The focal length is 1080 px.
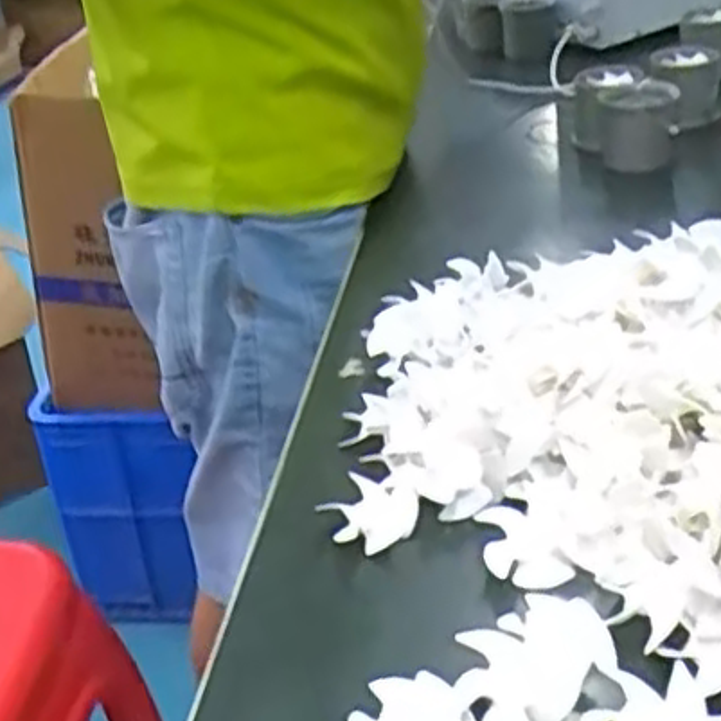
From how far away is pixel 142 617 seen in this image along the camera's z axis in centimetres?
149.1

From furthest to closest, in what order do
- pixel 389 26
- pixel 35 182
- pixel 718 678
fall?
1. pixel 35 182
2. pixel 389 26
3. pixel 718 678

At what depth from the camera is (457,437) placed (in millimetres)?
473

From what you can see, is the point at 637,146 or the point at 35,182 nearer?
the point at 637,146

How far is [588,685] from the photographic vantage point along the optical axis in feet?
1.237

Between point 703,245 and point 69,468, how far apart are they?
1025 millimetres

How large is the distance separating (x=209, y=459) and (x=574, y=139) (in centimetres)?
37.1

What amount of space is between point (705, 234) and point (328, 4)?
33.0cm

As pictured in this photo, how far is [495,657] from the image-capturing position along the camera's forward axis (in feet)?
1.262

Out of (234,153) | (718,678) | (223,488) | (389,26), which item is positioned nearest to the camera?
(718,678)

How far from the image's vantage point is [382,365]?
0.581 meters

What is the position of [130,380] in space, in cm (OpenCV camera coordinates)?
(-27.4, 2.4, 127.1)

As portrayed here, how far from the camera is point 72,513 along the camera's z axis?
140.4 centimetres

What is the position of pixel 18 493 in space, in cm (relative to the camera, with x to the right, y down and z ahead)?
(-52.1, 20.3, 162.6)

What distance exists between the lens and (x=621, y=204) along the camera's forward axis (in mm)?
776

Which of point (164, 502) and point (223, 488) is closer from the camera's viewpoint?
point (223, 488)

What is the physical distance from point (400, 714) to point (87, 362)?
3.115ft

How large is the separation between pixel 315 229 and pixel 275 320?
72 mm

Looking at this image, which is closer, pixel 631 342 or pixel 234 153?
pixel 631 342

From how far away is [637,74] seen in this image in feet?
2.718

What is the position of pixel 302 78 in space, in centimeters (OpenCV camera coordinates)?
(-3.7, -18.3, 69.3)

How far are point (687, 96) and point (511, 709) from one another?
58.4 centimetres

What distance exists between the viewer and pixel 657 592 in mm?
401
